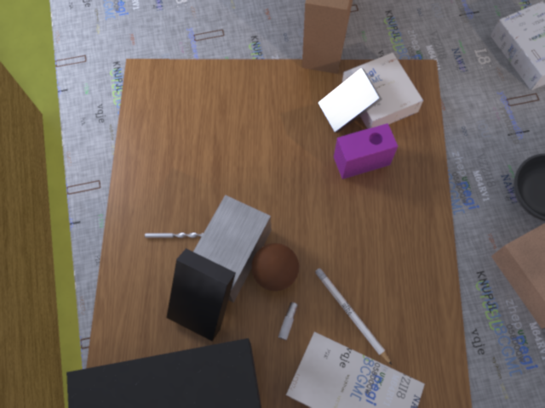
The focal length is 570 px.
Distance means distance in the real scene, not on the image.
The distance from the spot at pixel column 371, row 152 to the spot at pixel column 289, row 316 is 0.22 m.
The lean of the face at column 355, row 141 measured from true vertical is 90 deg.
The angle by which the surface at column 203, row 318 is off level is 57 deg.
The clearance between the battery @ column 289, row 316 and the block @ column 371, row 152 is 0.18 m.
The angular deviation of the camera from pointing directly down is 21 deg.
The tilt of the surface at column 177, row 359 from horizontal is 0 deg.
